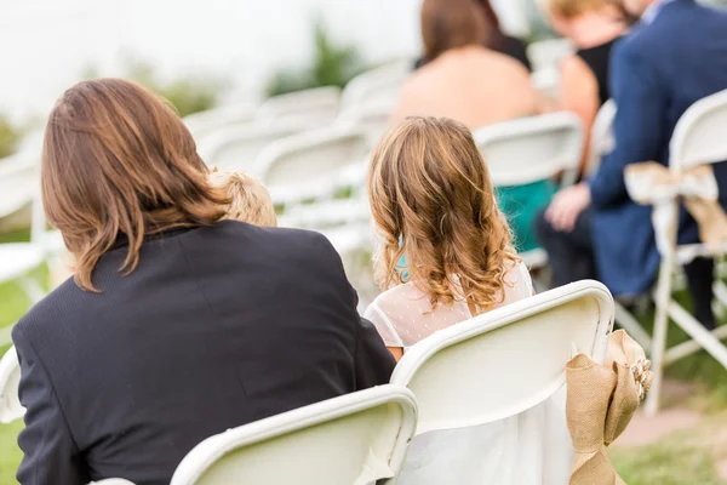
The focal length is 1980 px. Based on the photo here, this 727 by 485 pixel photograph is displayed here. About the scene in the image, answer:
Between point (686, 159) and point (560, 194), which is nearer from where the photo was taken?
point (686, 159)

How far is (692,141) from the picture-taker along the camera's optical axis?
6563mm

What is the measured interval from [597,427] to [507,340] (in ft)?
1.18

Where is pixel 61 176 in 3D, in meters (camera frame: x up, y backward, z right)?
(0.11, -3.24, -0.49)

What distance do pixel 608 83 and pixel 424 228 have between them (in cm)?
497

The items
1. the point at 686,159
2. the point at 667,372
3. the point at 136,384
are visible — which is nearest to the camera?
the point at 136,384

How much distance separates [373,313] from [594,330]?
555 mm

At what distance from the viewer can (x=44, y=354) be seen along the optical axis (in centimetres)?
306

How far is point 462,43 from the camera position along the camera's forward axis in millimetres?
9108

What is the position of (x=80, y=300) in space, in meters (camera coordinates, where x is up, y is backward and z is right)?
(-0.09, -3.11, -0.44)

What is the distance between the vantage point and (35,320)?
121 inches

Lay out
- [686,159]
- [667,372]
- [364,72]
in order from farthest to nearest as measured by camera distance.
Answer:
[364,72] > [667,372] > [686,159]

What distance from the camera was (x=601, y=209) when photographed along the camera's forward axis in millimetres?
7652

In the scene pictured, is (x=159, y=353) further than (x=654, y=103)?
No

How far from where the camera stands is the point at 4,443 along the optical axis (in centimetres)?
793

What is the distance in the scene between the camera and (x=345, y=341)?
343 centimetres

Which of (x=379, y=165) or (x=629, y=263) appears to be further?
(x=629, y=263)

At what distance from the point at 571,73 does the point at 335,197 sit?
9.87 ft

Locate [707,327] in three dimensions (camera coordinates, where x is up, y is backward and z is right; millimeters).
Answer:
(-344, -7970, 1385)

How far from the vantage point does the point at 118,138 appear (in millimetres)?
3250

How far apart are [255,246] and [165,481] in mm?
425

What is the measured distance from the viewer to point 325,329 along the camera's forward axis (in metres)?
3.34

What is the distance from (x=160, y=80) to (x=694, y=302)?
45.6 feet
